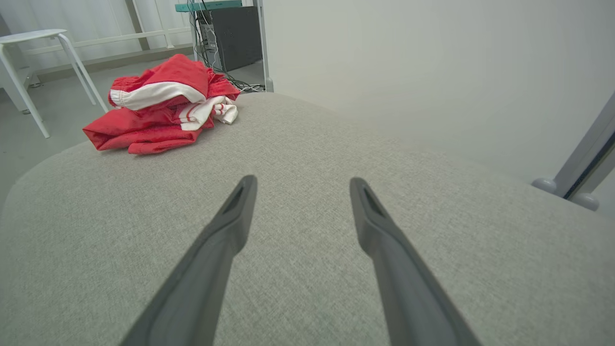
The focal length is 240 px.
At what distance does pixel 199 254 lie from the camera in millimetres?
67

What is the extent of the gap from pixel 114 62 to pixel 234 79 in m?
1.542

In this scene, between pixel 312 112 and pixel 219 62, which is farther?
pixel 219 62

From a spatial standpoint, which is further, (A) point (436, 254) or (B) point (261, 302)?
(A) point (436, 254)

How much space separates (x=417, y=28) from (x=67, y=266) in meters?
0.700

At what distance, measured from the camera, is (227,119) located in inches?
14.68

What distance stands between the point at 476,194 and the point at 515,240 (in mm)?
61

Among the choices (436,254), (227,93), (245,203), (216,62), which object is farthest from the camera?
(216,62)

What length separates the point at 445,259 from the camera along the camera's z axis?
6.98 inches

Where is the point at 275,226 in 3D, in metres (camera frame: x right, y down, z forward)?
(-0.027, 0.049, 0.205)

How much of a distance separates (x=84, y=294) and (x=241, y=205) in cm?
18.2

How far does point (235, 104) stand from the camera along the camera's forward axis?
0.468 metres

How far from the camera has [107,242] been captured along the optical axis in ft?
0.661

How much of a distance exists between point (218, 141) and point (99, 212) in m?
0.157

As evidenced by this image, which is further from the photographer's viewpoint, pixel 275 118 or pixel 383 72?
pixel 383 72

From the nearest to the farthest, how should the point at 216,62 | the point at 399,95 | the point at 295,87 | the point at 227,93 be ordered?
the point at 227,93, the point at 399,95, the point at 295,87, the point at 216,62

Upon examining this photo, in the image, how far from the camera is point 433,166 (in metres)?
0.292

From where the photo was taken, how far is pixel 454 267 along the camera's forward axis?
0.171m

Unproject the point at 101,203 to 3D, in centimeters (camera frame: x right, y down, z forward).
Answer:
(-21.6, 3.6, 24.1)

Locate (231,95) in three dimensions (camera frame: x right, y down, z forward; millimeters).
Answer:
(-130, -130, 409)

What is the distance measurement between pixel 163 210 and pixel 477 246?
11.08 inches

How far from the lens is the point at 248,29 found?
1951mm

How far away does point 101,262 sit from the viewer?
18.6cm
